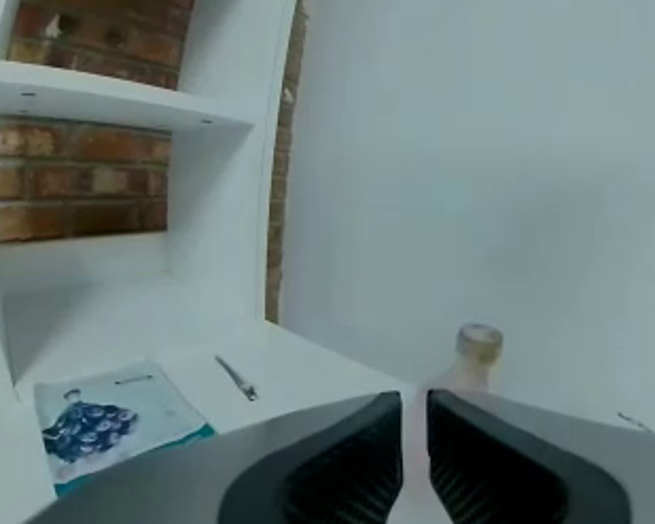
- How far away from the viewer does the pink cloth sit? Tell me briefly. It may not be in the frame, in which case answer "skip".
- skip
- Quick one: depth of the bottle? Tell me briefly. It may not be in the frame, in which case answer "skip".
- Estimated at 18.7cm.
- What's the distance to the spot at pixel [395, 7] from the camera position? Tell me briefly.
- Looks like 54.5cm.
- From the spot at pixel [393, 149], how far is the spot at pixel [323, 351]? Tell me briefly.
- Best guess: 41.8cm.
